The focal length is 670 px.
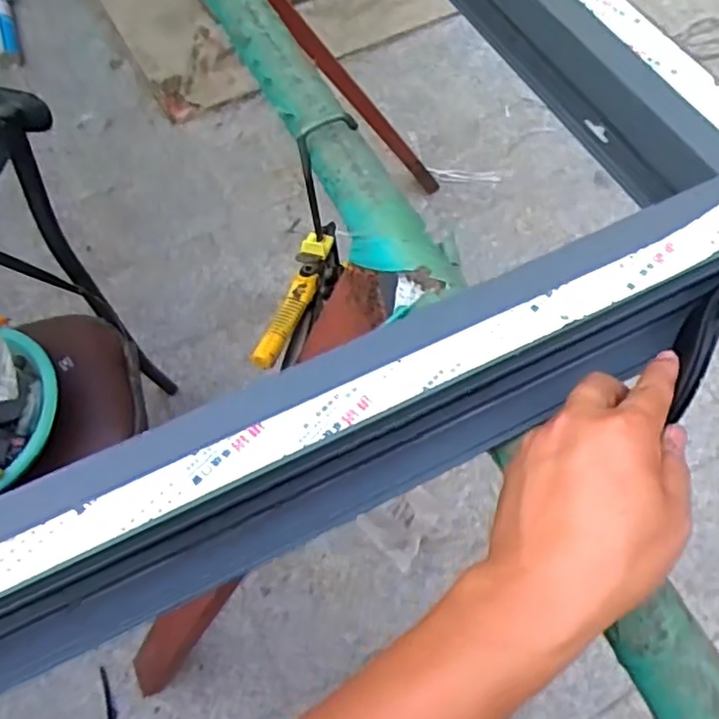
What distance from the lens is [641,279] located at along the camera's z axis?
0.400 metres

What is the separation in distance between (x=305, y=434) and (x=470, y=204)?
5.416 feet

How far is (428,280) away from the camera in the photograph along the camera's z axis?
496 mm

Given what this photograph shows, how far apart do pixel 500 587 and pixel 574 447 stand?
0.266 feet

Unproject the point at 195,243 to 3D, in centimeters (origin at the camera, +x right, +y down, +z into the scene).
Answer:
(-44.2, -31.3, 181.4)

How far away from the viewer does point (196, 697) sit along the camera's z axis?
130.9cm

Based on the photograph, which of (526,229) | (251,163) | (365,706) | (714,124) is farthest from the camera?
(251,163)

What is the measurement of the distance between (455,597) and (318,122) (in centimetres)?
40.3

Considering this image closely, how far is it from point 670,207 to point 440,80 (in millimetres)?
2077

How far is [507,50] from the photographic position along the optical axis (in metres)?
0.612

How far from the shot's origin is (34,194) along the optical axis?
3.238 ft

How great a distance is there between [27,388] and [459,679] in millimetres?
918

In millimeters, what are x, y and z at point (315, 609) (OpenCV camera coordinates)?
(-92, 524, 1410)

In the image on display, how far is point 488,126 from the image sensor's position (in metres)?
2.089

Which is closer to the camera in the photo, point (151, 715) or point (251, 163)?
point (151, 715)

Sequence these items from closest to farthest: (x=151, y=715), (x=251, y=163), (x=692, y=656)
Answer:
(x=692, y=656), (x=151, y=715), (x=251, y=163)

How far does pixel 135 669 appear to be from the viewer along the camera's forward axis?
1.271m

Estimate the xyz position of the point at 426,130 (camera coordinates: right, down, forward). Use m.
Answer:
(0.204, -0.694, 2.036)

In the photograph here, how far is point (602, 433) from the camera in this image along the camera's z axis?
34.3cm

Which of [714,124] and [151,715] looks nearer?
[714,124]

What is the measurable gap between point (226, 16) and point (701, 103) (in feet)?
1.525

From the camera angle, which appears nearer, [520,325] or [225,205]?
[520,325]

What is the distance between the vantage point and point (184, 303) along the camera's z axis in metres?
1.689
